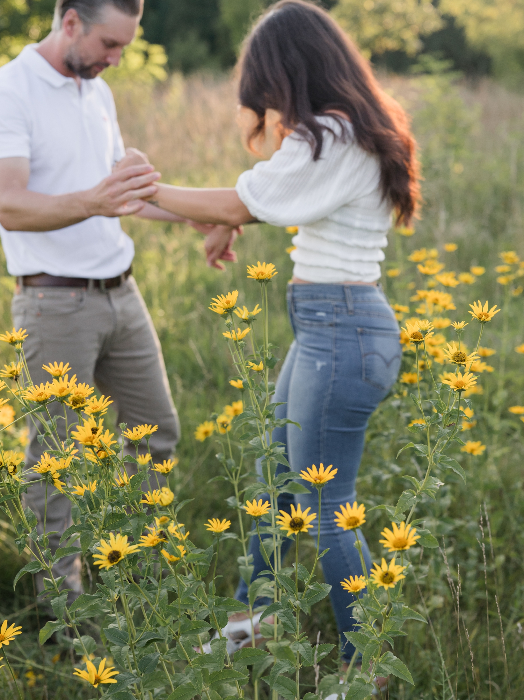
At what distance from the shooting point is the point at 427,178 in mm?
5676

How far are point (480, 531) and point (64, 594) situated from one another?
159 centimetres

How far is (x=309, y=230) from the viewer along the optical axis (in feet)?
5.80

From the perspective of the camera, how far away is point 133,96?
8.76 m

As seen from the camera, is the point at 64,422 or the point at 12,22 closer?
the point at 64,422

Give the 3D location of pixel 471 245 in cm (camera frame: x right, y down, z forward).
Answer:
(168, -84, 489)

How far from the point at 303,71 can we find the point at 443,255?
10.5ft

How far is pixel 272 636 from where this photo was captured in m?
1.32

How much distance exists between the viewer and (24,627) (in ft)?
7.07

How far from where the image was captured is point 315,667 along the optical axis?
1.16 m

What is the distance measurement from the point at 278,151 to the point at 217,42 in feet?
99.9

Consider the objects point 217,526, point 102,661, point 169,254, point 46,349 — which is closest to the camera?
point 102,661

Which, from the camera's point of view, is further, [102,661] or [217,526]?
[217,526]

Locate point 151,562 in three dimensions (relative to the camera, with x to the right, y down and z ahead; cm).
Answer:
(-20, 38, 109)

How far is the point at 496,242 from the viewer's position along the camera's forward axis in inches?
201

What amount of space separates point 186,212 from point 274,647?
1209 mm

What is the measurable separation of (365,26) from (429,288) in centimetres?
1508

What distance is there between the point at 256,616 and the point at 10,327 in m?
2.27

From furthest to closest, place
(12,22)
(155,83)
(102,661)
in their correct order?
1. (12,22)
2. (155,83)
3. (102,661)

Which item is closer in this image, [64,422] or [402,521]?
[402,521]

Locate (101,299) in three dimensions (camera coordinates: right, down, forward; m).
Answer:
(-0.57, -0.18, 2.16)

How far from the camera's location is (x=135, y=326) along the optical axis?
7.55ft

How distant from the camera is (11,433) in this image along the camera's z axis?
275 cm
